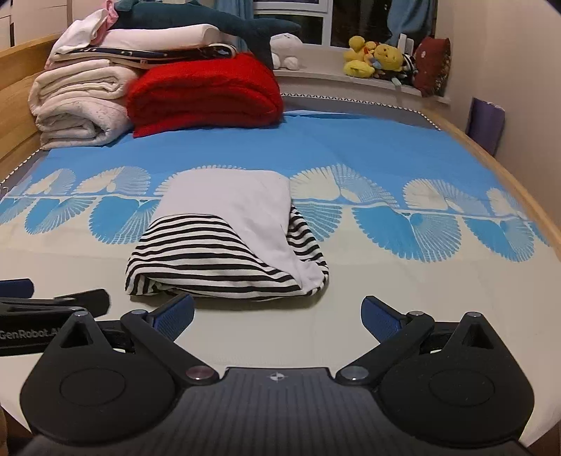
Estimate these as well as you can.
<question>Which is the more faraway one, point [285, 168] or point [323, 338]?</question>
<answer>point [285, 168]</answer>
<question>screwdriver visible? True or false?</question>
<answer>false</answer>
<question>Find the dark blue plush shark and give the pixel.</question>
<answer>[210, 21]</answer>
